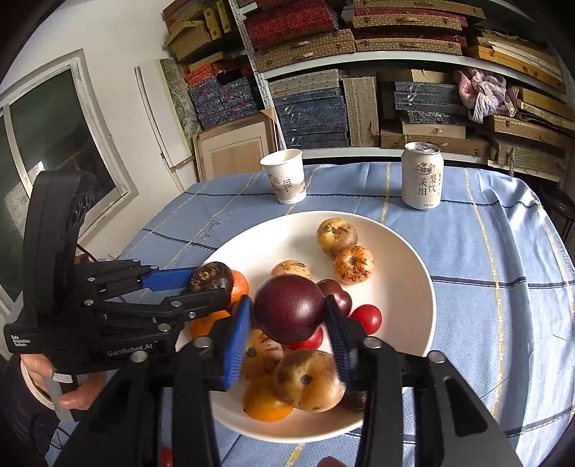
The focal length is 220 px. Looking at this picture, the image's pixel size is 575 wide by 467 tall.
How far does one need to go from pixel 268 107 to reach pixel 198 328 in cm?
126.6

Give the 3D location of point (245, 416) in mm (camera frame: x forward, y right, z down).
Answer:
(128, -33, 129)

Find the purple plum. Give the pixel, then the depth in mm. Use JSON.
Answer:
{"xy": [289, 313], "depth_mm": 103}

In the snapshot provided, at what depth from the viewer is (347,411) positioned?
4.51 inches

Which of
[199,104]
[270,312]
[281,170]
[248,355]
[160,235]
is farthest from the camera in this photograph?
[199,104]

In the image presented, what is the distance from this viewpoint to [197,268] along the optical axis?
18.8 cm

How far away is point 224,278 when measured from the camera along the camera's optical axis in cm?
17.5

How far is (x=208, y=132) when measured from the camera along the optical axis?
1.291m

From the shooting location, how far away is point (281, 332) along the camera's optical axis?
0.104m

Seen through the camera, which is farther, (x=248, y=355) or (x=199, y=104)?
(x=199, y=104)

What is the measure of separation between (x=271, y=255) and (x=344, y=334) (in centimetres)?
20.4

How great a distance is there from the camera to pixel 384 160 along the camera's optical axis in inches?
41.36

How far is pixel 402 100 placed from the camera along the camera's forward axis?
799 mm

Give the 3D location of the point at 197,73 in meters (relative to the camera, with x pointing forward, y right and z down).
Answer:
(1.101, -0.641, -1.201)

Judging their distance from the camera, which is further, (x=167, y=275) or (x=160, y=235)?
(x=160, y=235)

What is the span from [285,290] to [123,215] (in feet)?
4.536

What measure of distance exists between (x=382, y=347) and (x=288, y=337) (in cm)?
4.9

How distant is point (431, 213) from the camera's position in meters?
0.275
